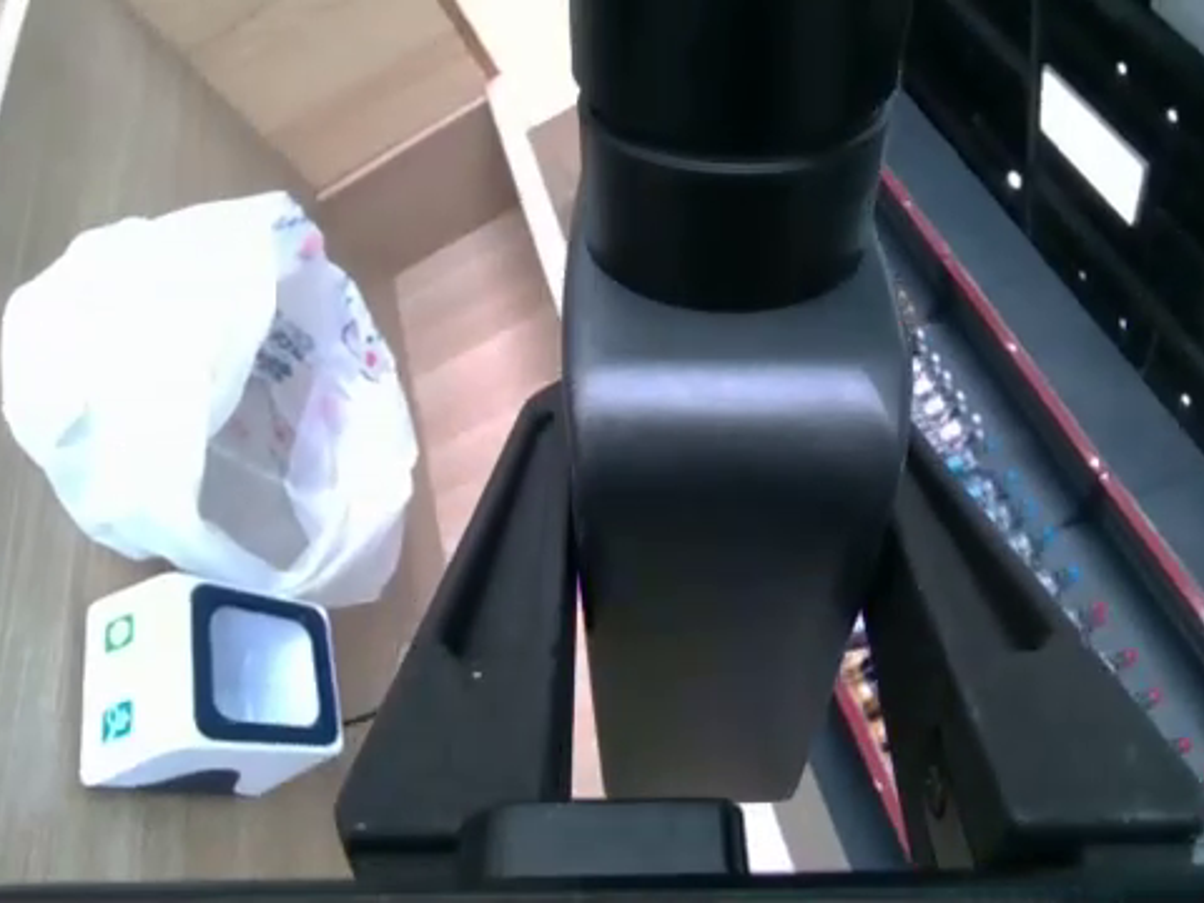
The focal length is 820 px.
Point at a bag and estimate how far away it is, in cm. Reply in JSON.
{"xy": [204, 410], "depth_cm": 42.6}
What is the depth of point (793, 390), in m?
0.079
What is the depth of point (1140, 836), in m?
0.065
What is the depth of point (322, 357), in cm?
68.9
